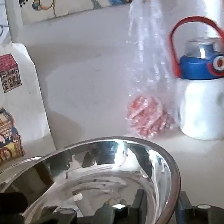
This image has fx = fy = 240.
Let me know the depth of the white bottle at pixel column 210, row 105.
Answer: roughly 0.337 metres
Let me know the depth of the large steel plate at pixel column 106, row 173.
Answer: roughly 0.213 metres
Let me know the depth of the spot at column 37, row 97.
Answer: roughly 0.419 metres
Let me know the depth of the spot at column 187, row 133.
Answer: roughly 0.388 metres
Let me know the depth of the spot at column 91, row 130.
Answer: roughly 0.458 metres
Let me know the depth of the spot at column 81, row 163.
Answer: roughly 0.223 metres
